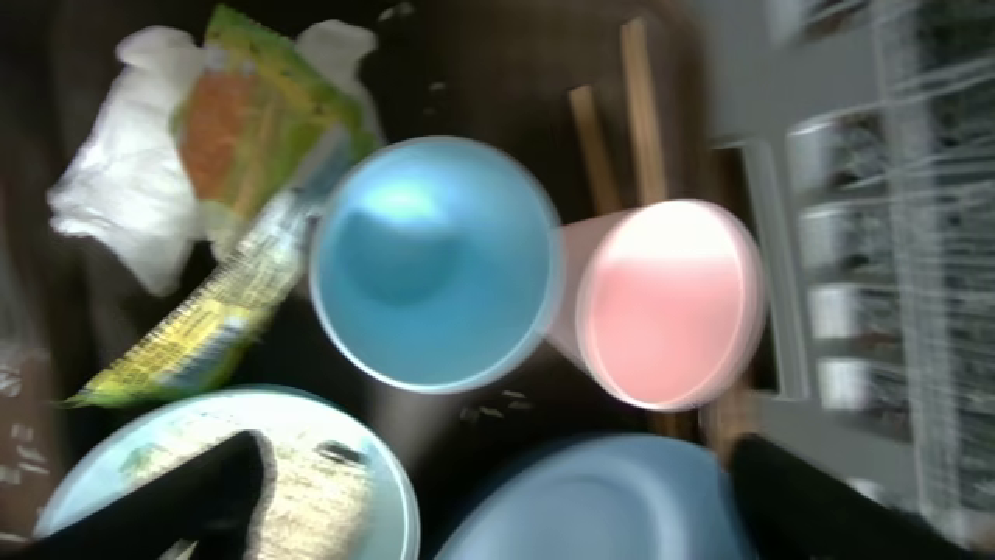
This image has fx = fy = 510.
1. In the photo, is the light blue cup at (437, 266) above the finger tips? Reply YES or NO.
YES
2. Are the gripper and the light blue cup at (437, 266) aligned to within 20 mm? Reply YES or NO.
NO
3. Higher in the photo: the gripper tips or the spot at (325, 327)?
the spot at (325, 327)
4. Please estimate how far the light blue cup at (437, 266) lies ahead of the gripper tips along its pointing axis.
approx. 128 mm
